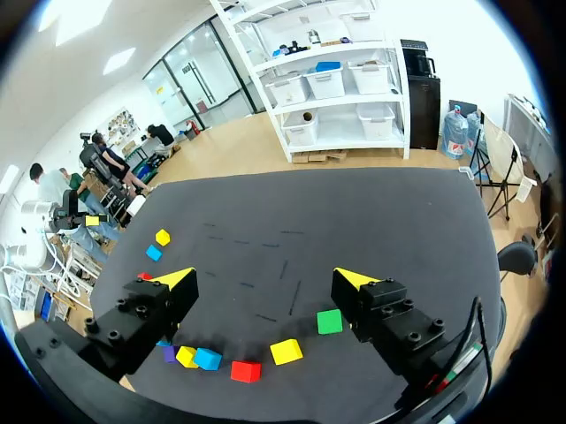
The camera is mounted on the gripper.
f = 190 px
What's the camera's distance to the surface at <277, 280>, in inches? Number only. 11.5
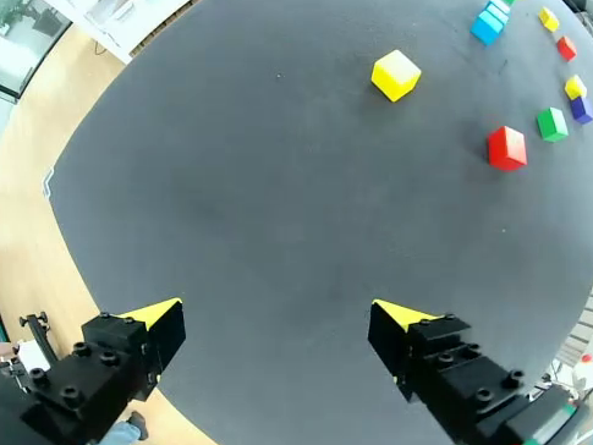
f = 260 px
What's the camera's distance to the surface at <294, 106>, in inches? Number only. 8.3
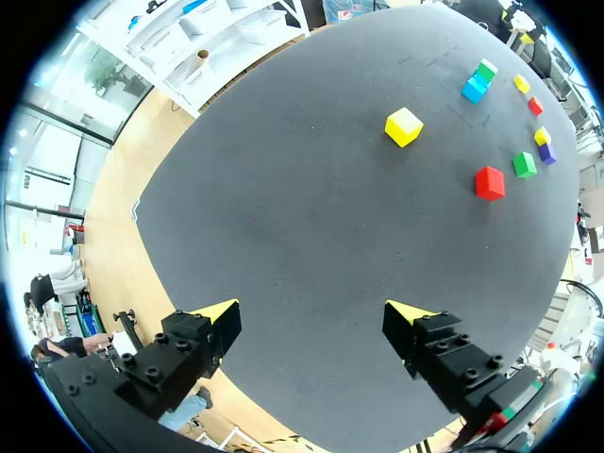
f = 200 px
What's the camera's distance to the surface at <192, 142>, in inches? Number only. 10.1
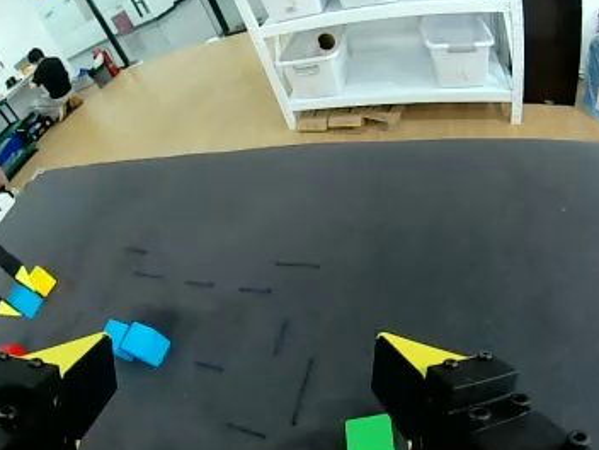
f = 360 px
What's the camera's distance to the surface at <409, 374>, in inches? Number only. 3.4
